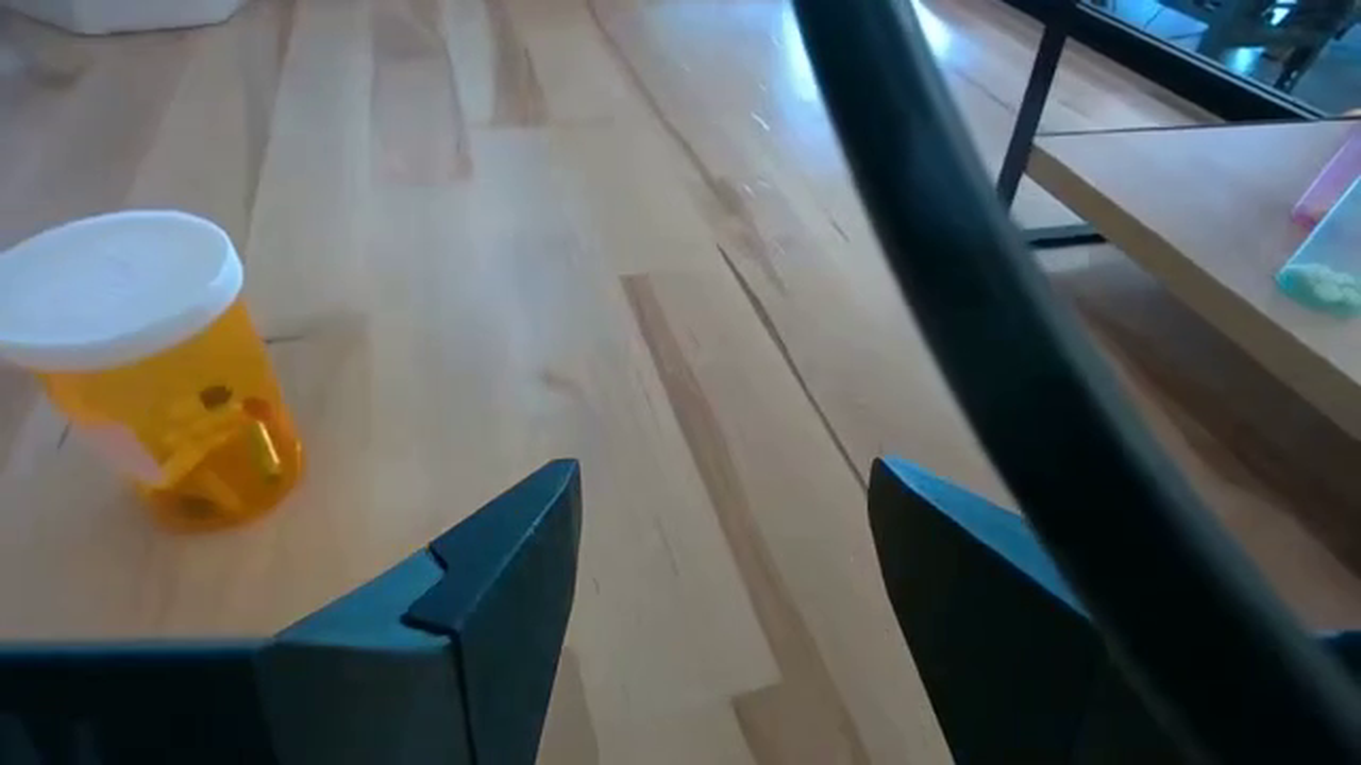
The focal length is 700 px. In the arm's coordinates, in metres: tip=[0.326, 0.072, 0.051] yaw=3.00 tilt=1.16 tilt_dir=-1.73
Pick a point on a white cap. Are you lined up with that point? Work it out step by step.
White cap: pixel (120, 279)
Spot straight below the gripper: (710, 685)
Offset right in the picture ≈ -0.124 m
Offset up in the picture ≈ 0.050 m
Picture right, in the arm's axes = (cos(yaw), sin(yaw)) = (cos(3.00), sin(3.00)) = (-0.990, 0.141)
Picture up, in the arm's axes = (-sin(yaw), cos(yaw)) = (-0.141, -0.990)
Move = offset right · picture right + offset up · picture up = -0.124 · (-0.990, 0.141) + 0.050 · (-0.141, -0.990) = (0.116, -0.067) m
Goal = tip + move = (0.326, 0.072) + (0.116, -0.067) = (0.442, 0.005) m
Length of the move = √(0.116² + (-0.067)²) = 0.134 m
Lined up (within 0.02 m)? 0.134 ≥ 0.02, so no
